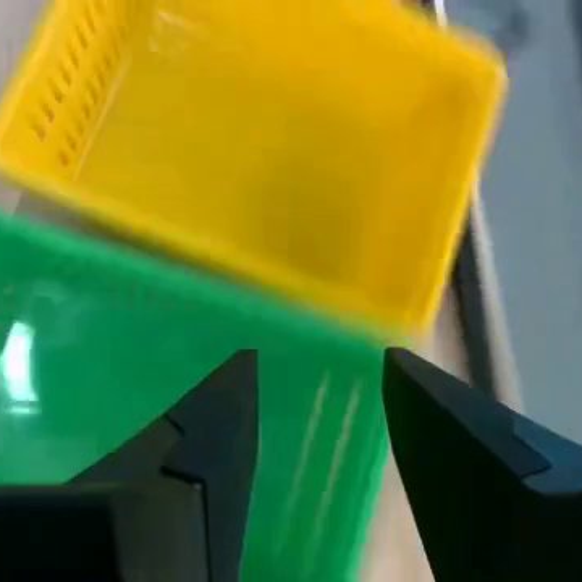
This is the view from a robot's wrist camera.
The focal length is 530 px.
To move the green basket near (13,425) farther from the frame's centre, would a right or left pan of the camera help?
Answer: right
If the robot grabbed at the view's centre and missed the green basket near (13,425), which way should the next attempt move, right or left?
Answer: left
